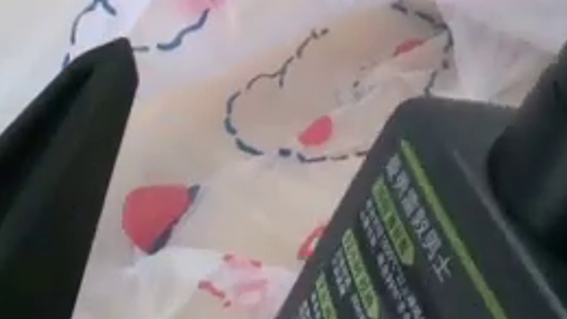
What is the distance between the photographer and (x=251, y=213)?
0.23 meters

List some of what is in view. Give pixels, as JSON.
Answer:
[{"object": "bottle", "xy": [563, 243]}]

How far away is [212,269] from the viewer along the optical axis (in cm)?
22.1

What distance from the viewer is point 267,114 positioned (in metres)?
0.25

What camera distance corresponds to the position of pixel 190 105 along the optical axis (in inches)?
9.59

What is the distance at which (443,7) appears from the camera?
226 millimetres

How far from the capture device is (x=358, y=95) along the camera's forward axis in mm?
239

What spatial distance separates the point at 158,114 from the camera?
23.8 centimetres

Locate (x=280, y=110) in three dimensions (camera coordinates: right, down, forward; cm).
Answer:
(-0.1, -1.7, 24.9)

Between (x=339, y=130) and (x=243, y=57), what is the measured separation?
4.2 cm

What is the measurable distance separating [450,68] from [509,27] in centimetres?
2.4

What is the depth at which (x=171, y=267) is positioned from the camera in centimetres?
22.7

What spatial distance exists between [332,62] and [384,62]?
0.02m

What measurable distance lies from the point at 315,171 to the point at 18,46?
0.320 ft

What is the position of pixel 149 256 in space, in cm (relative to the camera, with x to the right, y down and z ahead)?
(-4.1, 2.9, 23.2)
